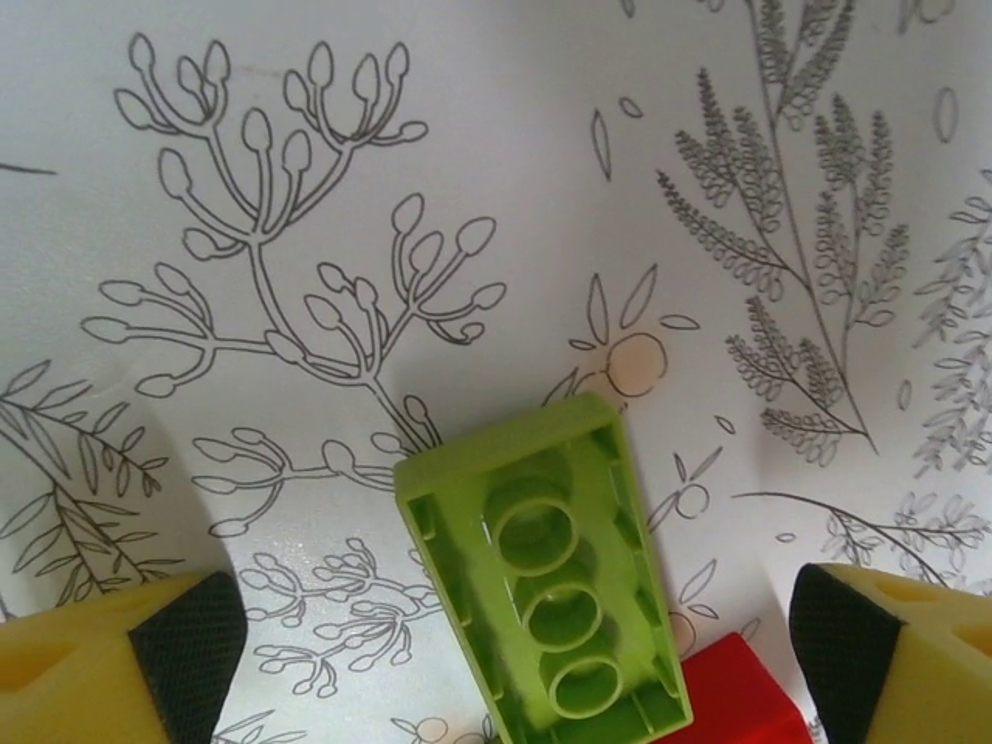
(1) Does dragging the red brick at (729, 702) leftward take it away from the middle of the image?
(A) yes
(B) no
Solution: B
(2) To push the upside-down lime green brick at (543, 595) away from the red brick at (729, 702), which side of the upside-down lime green brick at (543, 595) does my hand go on, right or left, from the camera's view?
(A) right
(B) left
Solution: A
